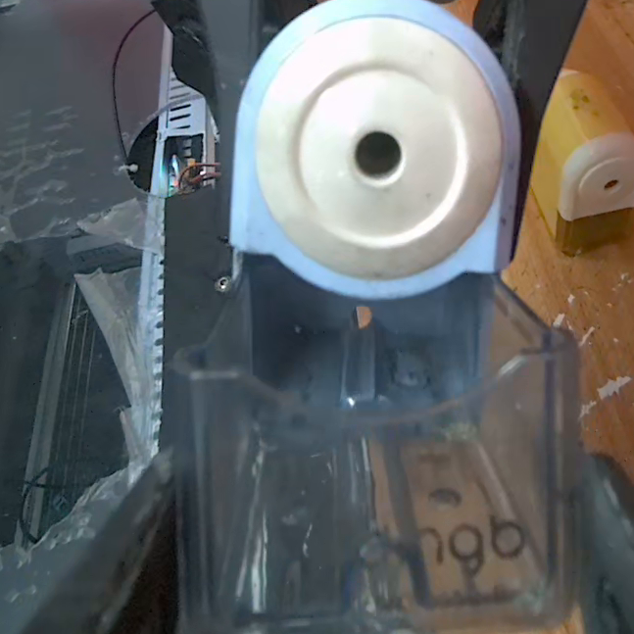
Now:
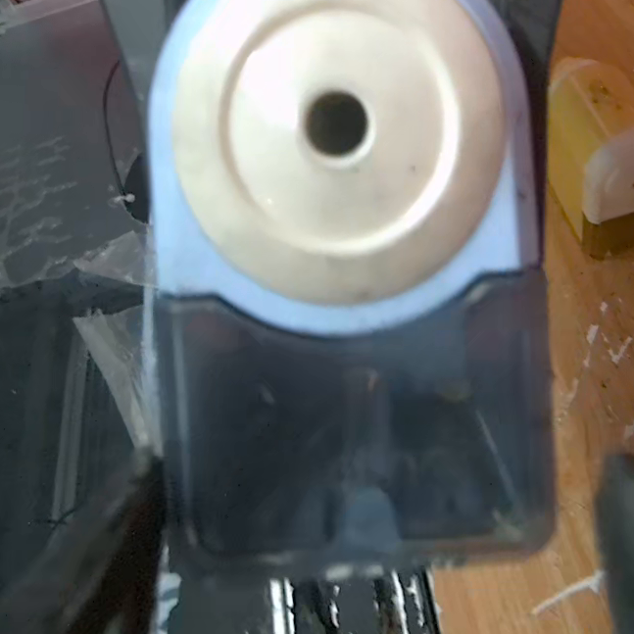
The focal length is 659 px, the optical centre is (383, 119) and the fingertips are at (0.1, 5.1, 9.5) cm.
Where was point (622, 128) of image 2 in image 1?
[598, 134]
